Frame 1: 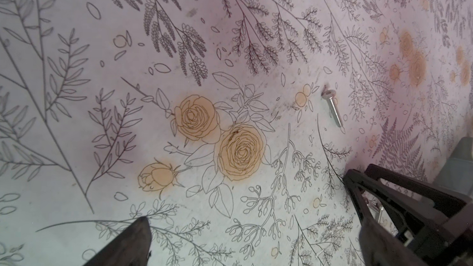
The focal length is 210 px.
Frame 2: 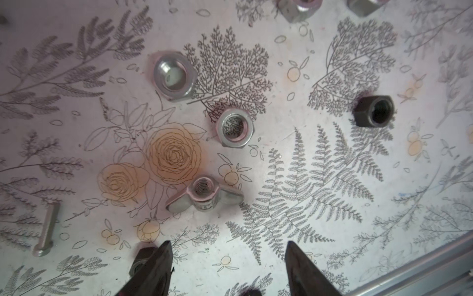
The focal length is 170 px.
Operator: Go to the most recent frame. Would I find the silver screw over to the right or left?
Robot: left
